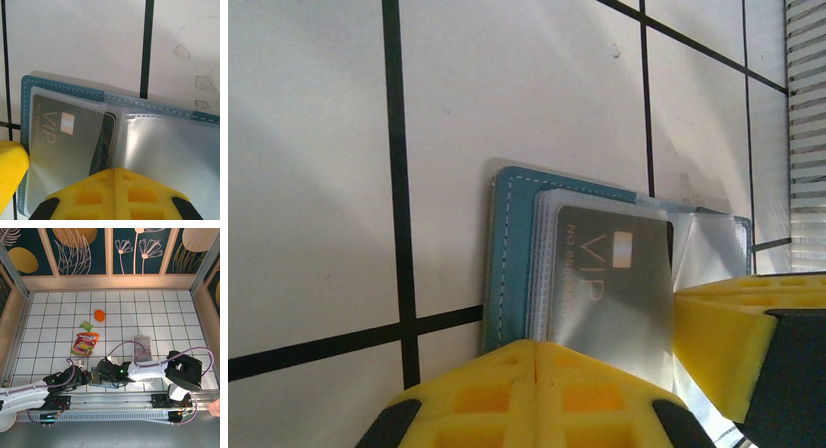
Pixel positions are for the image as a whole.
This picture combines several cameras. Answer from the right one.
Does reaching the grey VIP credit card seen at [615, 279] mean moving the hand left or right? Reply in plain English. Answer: Relative to the gripper, the grey VIP credit card seen at [615, 279] is on the right.
